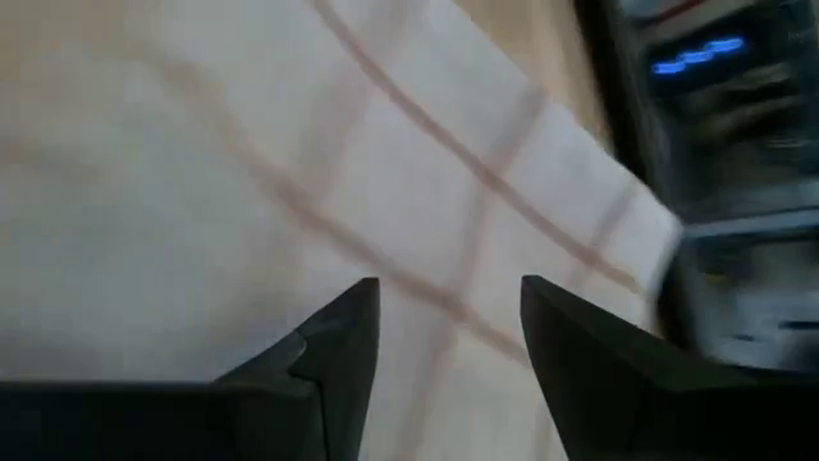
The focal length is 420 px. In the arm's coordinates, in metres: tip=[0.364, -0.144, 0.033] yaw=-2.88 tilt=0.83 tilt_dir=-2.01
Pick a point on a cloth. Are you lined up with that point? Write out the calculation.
Cloth: at (265, 151)
Where the gripper would land if lowered straight down: (376, 308)
Error right in the image ≈ -0.041 m
Error up in the image ≈ 0.045 m
Image right, in the arm's axes = (cos(yaw), sin(yaw)) = (cos(-2.88), sin(-2.88)) = (-0.966, -0.259)
Image up, in the arm's axes = (-sin(yaw), cos(yaw)) = (0.259, -0.966)
Move = error right × image right + error up × image up = -0.041 × (-0.966, -0.259) + 0.045 × (0.259, -0.966) = (0.051, -0.033) m
New position = tip + move = (0.364, -0.144) + (0.051, -0.033) = (0.415, -0.177) m
Length of the move = √(0.051² + (-0.033)²) = 0.061 m
Lined up (within 0.02 m)? 0.061 ≥ 0.02, so no
